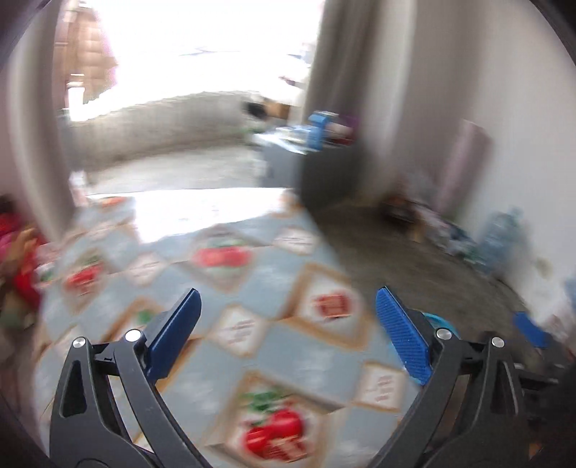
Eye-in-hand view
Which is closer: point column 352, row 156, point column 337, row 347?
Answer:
Point column 337, row 347.
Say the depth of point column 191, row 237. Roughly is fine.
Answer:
16 in.
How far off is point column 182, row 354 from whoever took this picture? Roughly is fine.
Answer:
9 in.
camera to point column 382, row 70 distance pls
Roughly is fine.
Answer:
41 in.
